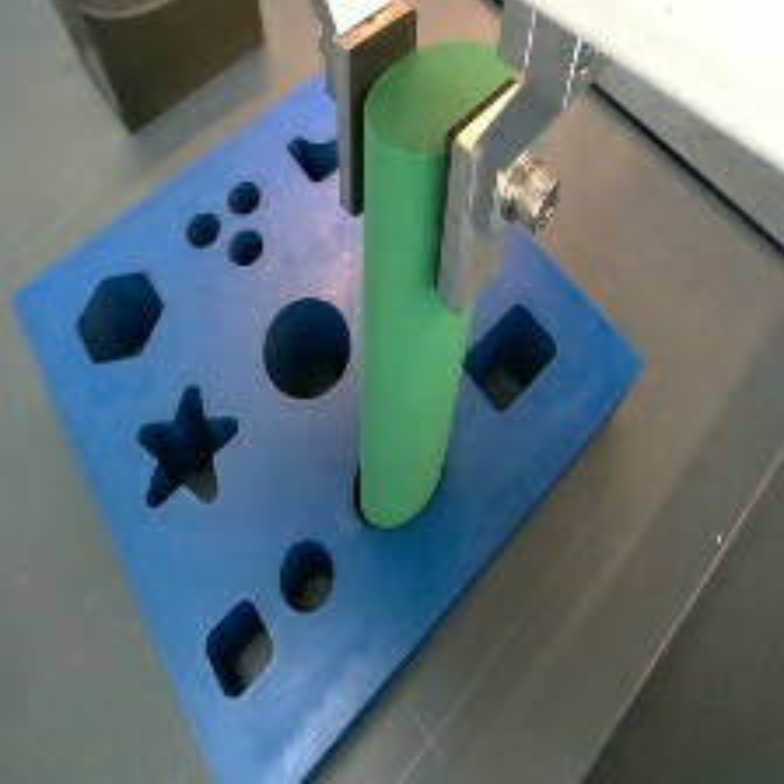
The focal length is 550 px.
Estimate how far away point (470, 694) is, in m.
0.255
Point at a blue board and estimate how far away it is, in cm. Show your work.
Position in the image: (201, 355)
Edges: (74, 252), (465, 586)
Size in pixels = sqrt((465 - 74)^2 + (586 - 252)^2) = 514 px
Real size ≈ 23.8 cm
Distance from the camera = focal length * real size / size in pixels = 550 * 23.8 / 514 = 25.5 cm
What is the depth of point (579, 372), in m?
0.264
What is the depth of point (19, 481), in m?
0.297
